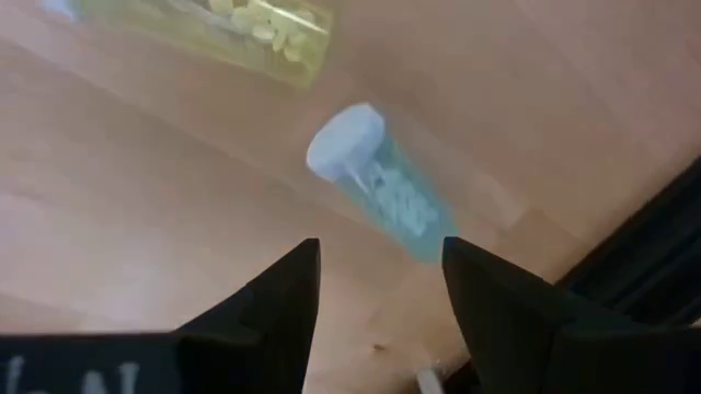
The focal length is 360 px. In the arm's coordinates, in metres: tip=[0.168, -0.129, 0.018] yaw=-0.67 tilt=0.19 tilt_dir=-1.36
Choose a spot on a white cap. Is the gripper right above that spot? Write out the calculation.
White cap: at (347, 140)
Where the gripper would land: (370, 222)
Error right in the image ≈ -0.009 m
Error up in the image ≈ 0.030 m
Image right, in the arm's axes = (cos(yaw), sin(yaw)) = (cos(-0.67), sin(-0.67)) = (0.784, -0.621)
Image up, in the arm's axes = (-sin(yaw), cos(yaw)) = (0.621, 0.784)
Move = error right · image right + error up · image up = -0.009 · (0.784, -0.621) + 0.030 · (0.621, 0.784) = (0.012, 0.029) m
Goal = tip + move = (0.168, -0.129) + (0.012, 0.029) = (0.180, -0.100) m
Distance to move = √(0.012² + 0.029²) = 0.031 m
Lined up (within 0.02 m)? 0.031 ≥ 0.02, so no
